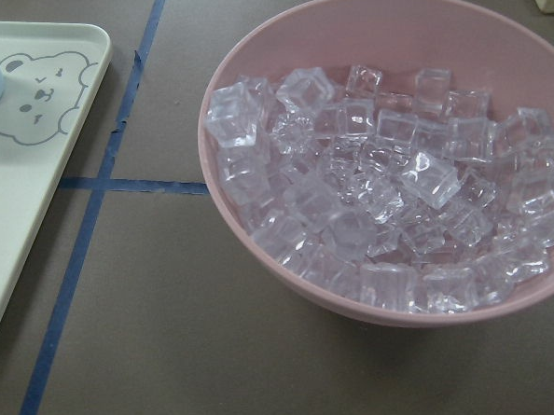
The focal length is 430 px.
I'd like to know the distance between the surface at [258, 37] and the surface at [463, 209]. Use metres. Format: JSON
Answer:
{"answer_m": 0.148}
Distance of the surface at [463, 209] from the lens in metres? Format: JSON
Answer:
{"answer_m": 0.234}
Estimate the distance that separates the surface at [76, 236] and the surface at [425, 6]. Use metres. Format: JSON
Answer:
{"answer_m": 0.269}
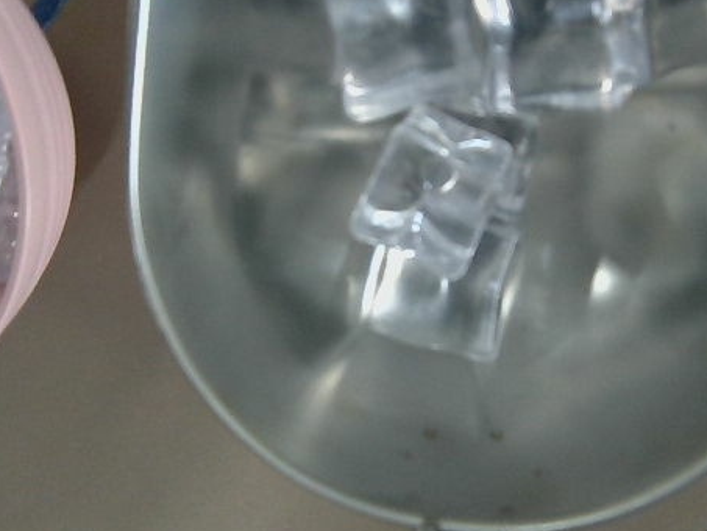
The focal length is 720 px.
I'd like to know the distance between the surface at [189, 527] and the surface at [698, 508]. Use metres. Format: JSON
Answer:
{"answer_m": 0.258}
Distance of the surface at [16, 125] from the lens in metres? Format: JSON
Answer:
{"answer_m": 0.226}
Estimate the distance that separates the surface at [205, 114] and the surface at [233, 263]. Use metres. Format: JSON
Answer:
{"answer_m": 0.035}
